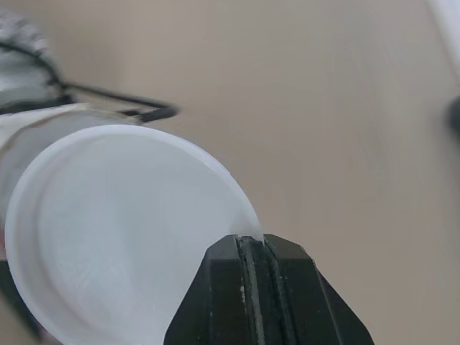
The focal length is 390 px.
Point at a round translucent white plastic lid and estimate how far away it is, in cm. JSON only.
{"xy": [115, 213], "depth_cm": 11.2}
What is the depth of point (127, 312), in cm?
11.8
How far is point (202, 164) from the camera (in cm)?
10.3
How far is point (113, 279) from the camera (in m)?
0.116
